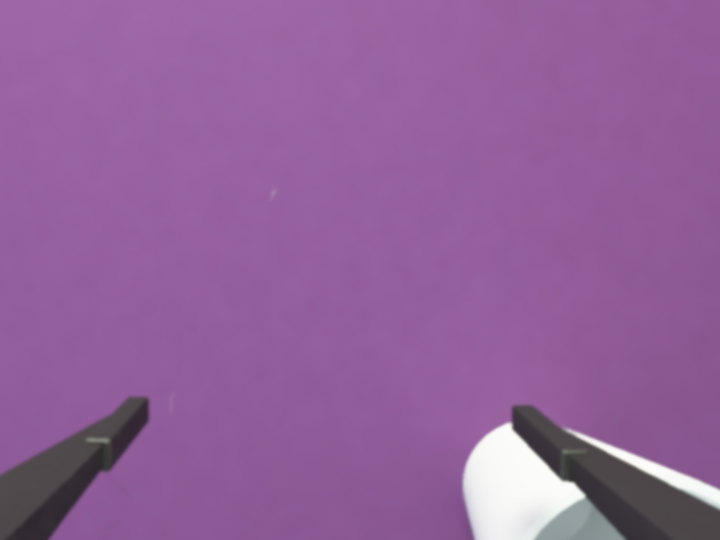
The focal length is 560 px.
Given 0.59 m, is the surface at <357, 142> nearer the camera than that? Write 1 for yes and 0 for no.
1

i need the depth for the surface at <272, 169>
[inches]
9.5 in from the camera.

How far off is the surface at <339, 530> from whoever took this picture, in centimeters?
It's about 25.2 cm away.

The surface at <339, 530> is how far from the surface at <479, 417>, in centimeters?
~8.1 cm

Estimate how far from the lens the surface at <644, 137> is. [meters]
0.254 m from the camera.

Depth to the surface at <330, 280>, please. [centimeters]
24.6 cm.

